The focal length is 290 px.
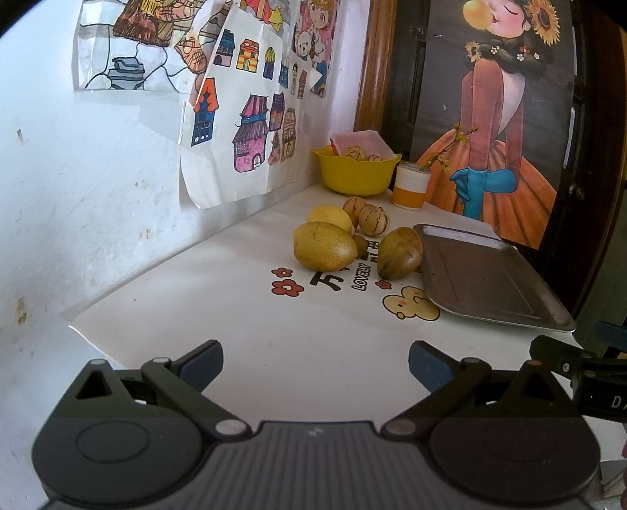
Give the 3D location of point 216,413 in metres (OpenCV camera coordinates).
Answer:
(-0.025, 0.035, 0.064)

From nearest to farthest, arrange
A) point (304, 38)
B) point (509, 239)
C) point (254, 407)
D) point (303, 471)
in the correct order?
point (303, 471)
point (254, 407)
point (304, 38)
point (509, 239)

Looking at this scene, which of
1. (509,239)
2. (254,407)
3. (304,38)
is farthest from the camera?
(509,239)

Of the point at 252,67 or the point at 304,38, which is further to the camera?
the point at 304,38

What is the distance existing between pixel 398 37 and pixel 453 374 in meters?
1.082

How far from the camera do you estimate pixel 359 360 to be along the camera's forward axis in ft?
0.653

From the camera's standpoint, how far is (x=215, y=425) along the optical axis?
0.058 metres

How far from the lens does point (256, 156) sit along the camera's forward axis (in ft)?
1.294

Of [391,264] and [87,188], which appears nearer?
[87,188]

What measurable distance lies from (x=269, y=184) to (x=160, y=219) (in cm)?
22.5

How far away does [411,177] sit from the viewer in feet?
1.992

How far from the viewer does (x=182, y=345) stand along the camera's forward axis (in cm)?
18.2

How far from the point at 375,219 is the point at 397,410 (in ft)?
0.985

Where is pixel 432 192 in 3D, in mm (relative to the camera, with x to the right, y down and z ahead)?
(411, -281, 936)

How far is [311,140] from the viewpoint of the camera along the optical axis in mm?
636

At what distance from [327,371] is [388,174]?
55.1 centimetres

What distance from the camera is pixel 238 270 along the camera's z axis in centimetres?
28.8

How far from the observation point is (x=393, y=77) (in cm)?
80.4

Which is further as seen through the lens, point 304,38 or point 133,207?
point 304,38

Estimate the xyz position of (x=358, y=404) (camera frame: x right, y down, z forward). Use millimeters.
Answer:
(27, 81, 164)

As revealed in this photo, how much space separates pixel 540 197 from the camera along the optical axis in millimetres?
798

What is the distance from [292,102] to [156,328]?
0.455m

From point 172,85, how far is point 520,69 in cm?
108.1
